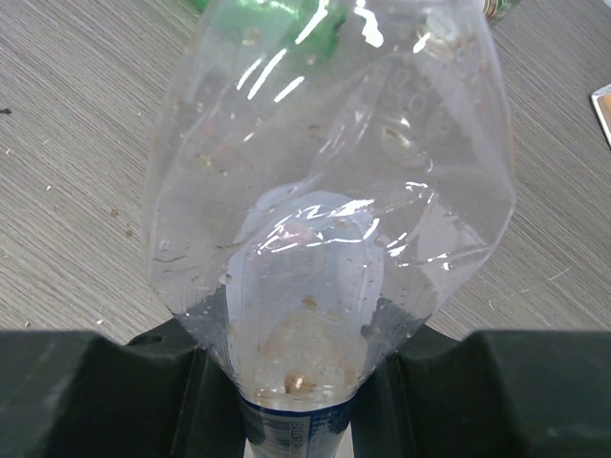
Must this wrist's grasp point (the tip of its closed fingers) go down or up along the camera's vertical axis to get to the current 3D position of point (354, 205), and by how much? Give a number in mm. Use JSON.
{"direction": "up", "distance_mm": 36}

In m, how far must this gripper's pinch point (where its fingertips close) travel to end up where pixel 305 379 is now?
0.08

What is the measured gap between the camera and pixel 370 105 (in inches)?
11.89

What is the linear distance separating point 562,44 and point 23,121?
49.6cm

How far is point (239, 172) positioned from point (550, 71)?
34.0cm

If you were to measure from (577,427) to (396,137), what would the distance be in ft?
0.97

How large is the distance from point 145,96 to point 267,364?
25.8cm

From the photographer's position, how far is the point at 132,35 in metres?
0.28

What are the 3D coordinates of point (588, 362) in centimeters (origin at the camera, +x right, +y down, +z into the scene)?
(2.4, 1.2, 3.2)

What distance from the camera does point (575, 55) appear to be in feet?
1.28

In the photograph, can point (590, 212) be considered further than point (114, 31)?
Yes

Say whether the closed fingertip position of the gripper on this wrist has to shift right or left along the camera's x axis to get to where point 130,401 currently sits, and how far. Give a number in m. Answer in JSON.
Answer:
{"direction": "left", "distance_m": 0.020}

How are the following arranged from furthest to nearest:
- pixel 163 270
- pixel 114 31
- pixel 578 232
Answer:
pixel 578 232
pixel 114 31
pixel 163 270

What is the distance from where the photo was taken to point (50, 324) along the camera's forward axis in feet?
0.76

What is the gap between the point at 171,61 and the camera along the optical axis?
28.0 centimetres

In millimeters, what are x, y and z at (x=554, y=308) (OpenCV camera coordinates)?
(217, 70, 325)

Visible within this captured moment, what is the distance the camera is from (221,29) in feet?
0.94

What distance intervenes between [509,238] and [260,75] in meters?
0.25

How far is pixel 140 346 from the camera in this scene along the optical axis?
2.75 inches

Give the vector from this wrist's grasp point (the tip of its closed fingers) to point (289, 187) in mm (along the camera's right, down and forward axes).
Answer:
(-10, -48, 123)

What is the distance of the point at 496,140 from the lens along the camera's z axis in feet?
1.15

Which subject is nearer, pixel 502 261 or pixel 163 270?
pixel 163 270

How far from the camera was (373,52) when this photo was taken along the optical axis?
12.18 inches

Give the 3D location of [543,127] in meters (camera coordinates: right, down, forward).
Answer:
(0.231, -0.099, 0.361)

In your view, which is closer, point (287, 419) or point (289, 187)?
point (287, 419)

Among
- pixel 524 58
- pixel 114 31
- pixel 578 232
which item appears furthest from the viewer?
pixel 524 58

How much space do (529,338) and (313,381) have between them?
45 mm
